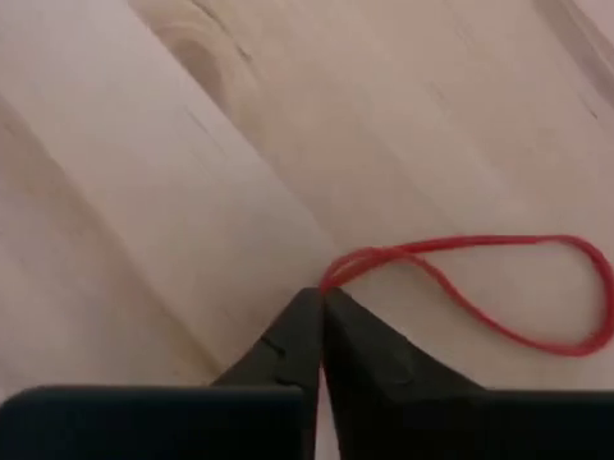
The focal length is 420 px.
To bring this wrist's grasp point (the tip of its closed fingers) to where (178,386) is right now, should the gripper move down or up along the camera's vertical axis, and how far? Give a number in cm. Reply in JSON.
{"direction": "down", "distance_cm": 2.1}

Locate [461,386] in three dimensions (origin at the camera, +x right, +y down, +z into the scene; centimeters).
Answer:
(2.1, 2.2, 5.9)

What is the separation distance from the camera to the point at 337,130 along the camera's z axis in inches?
4.25

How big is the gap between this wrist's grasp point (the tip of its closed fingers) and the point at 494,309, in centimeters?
4.4

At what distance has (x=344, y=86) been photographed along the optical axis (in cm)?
10.8

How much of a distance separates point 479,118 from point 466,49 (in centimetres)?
1.8

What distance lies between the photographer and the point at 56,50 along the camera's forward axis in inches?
4.04

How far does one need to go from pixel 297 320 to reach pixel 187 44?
7.5 centimetres

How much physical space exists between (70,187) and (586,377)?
0.472 ft

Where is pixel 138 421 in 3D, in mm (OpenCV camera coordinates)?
(-14, 15, 33)

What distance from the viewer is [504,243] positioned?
111 mm

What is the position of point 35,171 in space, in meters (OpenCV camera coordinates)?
(-0.070, -0.015, 0.102)

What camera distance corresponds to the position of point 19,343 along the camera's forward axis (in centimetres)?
10.2

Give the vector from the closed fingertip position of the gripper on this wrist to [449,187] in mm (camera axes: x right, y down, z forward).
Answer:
(32, -30, 1)

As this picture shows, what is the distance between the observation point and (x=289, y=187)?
107mm

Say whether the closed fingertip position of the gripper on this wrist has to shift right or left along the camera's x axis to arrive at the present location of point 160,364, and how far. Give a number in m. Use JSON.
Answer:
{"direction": "left", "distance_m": 0.043}

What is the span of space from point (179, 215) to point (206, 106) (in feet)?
0.094

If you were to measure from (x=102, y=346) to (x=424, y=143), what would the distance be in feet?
0.323

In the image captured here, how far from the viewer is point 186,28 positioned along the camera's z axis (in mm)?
105

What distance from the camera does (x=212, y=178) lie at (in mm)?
105

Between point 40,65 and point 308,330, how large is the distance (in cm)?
9.5

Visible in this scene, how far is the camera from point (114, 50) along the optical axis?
104 millimetres
